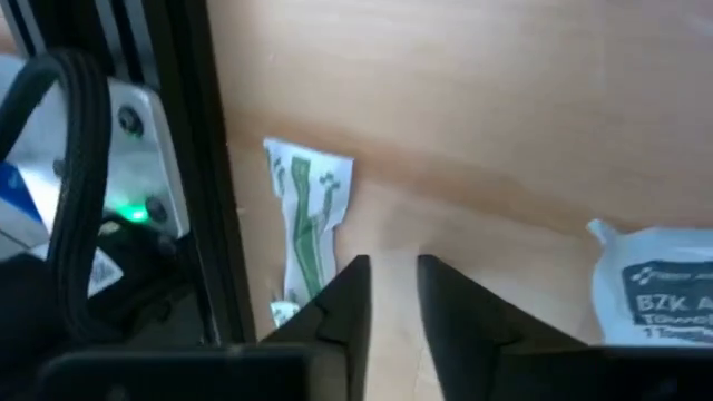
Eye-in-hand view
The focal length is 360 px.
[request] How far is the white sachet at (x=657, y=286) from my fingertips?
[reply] 2.5 in
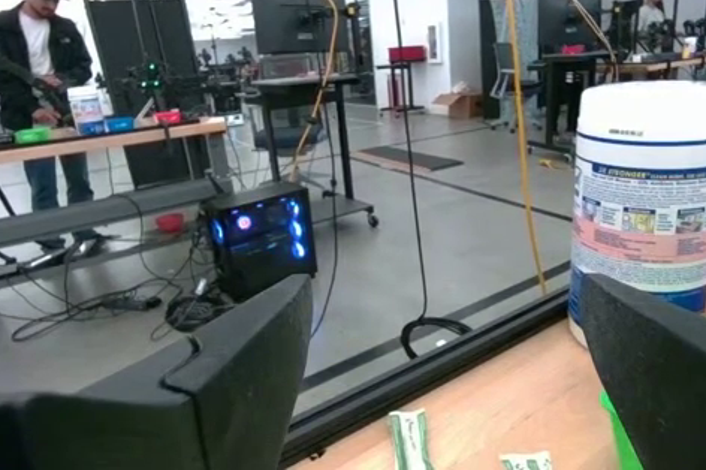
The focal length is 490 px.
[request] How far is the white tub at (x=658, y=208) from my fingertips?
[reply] 10.7 in
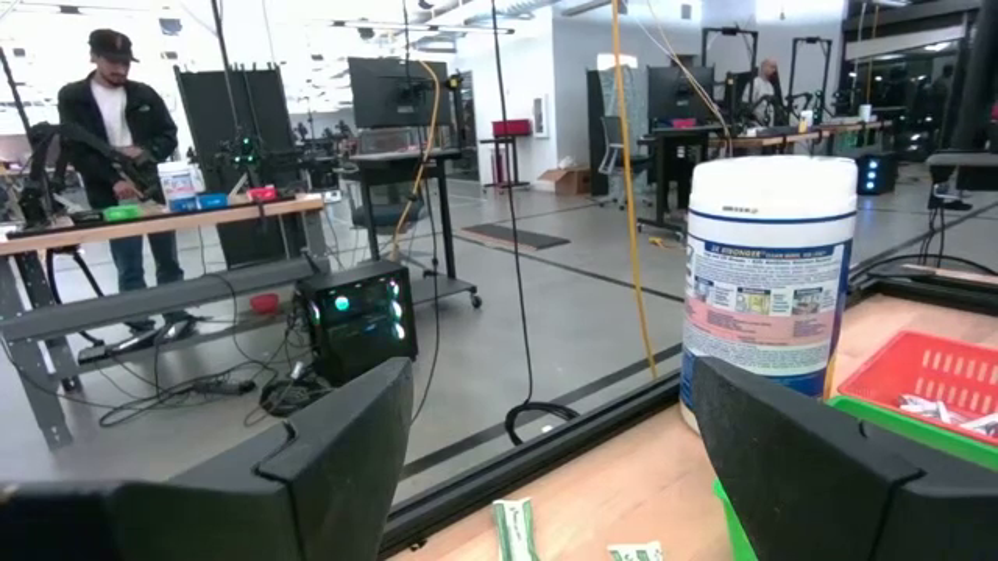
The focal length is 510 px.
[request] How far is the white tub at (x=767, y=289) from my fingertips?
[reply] 10.7 in
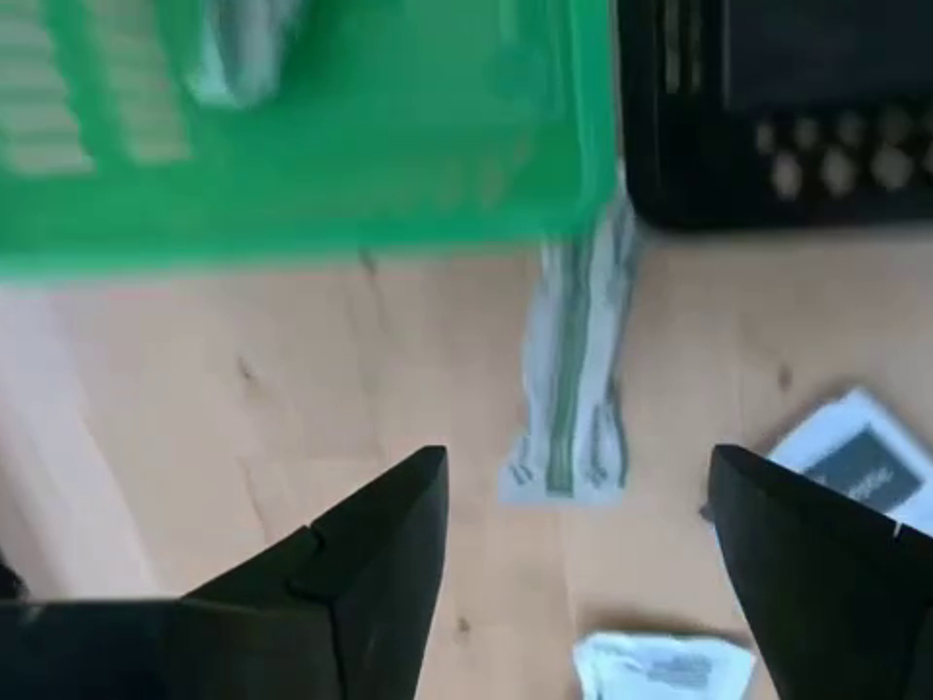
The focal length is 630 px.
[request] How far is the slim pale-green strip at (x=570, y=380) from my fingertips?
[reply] 1.6 in
